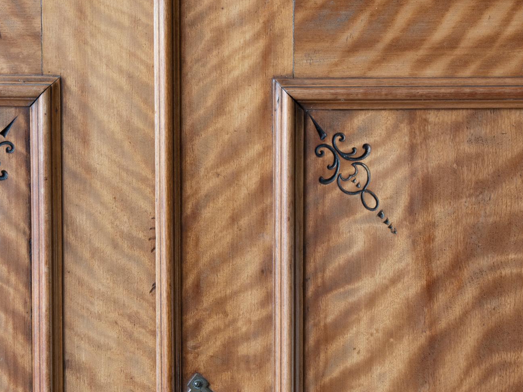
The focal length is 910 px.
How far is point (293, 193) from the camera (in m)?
0.624
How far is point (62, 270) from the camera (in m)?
0.632
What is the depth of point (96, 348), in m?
0.634
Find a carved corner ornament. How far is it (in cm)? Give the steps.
Position in the image: (355, 174)
Edge pixels: (307, 113), (394, 232)
Size in pixels = sqrt((394 - 307)**2 + (232 - 113)**2) = 147 px
True size ~ 10.2 cm
Depth = focal length * true size / size in pixels = 910 * 10.2 / 147 = 63.1 cm
